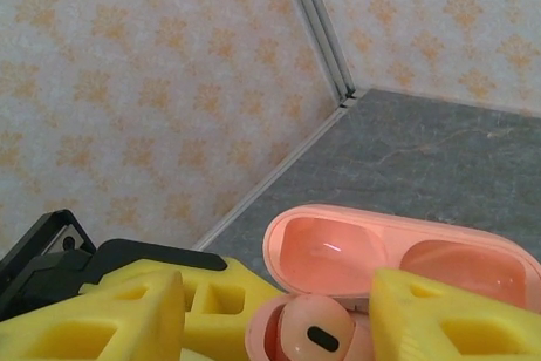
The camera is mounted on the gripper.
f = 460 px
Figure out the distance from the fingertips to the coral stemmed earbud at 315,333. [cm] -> 1.4 cm
